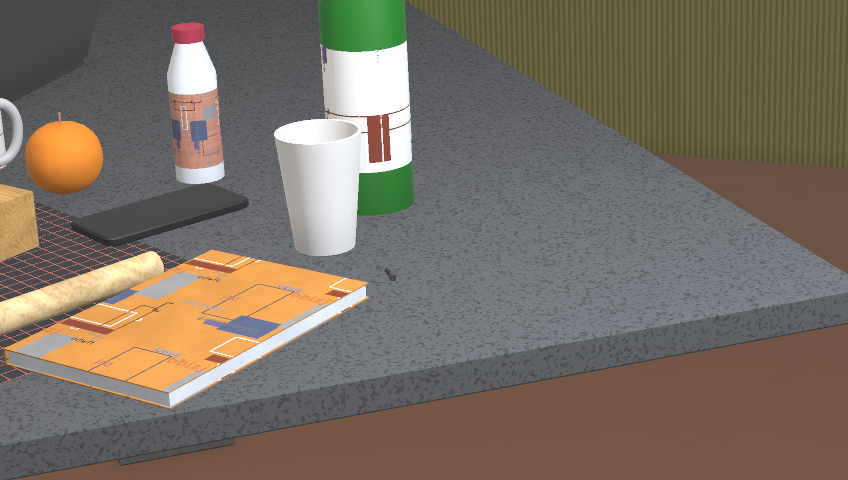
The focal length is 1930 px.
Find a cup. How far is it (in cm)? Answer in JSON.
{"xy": [321, 183], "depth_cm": 160.0}
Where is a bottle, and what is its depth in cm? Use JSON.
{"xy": [194, 108], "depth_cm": 180.5}
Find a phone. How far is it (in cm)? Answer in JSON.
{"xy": [159, 214], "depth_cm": 172.4}
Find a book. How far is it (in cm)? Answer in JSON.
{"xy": [186, 327], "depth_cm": 145.7}
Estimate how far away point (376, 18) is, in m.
1.664
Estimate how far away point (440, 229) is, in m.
1.679
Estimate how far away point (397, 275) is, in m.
1.579
